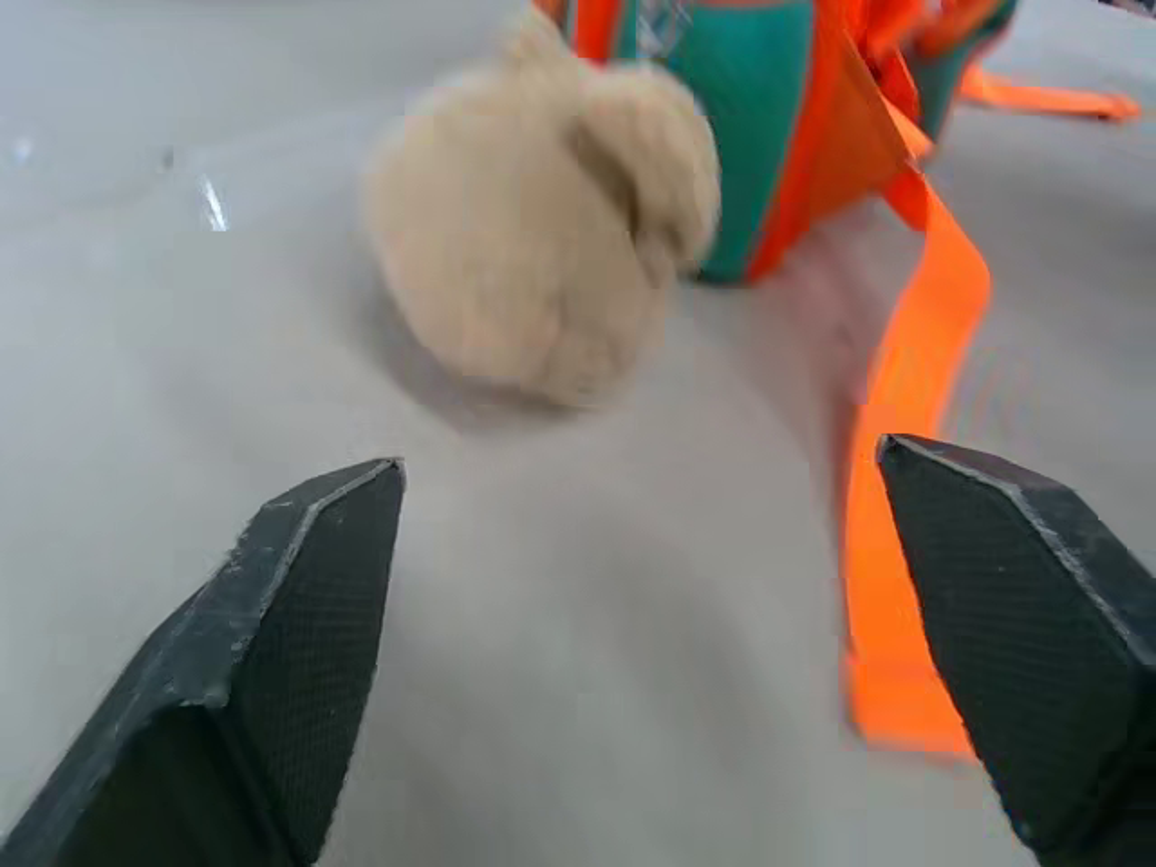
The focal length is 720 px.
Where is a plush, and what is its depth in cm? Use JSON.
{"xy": [544, 190], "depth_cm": 15.5}
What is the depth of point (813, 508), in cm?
17.7
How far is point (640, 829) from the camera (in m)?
0.119
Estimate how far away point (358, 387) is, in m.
0.193
